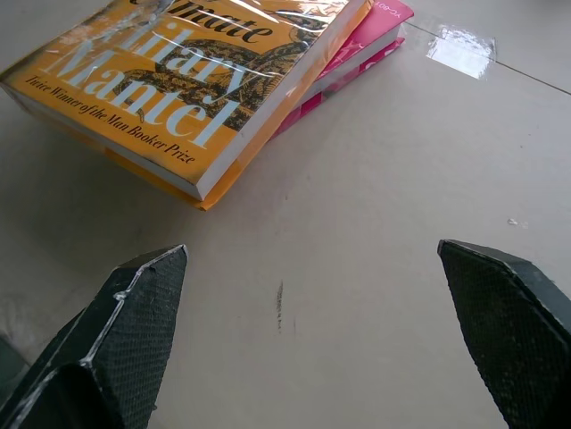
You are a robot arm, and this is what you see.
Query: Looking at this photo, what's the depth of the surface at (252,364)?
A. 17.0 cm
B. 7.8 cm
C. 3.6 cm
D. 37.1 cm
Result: A. 17.0 cm
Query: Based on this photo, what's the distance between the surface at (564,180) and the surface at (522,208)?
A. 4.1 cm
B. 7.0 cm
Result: A. 4.1 cm
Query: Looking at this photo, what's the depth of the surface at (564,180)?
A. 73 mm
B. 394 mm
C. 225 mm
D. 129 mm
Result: C. 225 mm
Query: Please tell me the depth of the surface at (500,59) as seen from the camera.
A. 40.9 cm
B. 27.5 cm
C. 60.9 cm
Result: B. 27.5 cm
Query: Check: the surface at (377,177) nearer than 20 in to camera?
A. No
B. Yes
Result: B. Yes
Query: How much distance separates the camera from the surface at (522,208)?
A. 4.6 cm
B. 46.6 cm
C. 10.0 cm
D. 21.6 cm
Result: D. 21.6 cm
